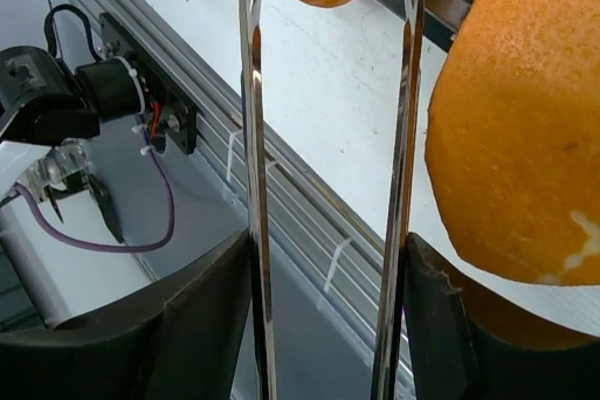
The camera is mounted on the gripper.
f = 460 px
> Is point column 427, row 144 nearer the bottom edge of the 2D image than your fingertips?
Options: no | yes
no
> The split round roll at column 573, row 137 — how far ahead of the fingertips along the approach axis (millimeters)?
7 millimeters
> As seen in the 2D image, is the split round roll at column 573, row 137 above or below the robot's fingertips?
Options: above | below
above
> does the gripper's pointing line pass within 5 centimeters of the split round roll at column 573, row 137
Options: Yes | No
No
